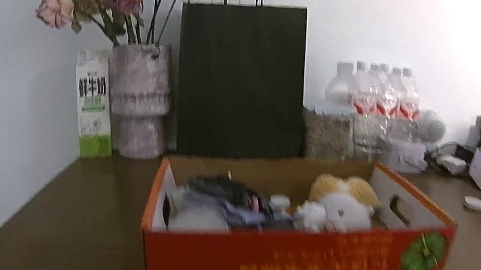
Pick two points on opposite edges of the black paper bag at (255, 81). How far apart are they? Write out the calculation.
True span ≈ 25.3 cm
Edge pixels: (178, 79), (303, 83)
Apparent span = √((303 − 178)² + (83 − 79)²) = 125 px
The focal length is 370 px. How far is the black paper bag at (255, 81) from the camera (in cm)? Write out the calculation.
Distance = focal length × true span ÷ apparent span = 370 × 25.3 ÷ 125 = 74.9 cm
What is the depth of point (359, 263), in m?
0.35
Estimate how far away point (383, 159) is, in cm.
76.1
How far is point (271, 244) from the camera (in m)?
0.33
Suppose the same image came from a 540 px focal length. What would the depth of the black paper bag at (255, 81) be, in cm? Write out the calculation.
Distance = focal length × true span ÷ apparent span = 540 × 25.3 ÷ 125 = 109.3 cm
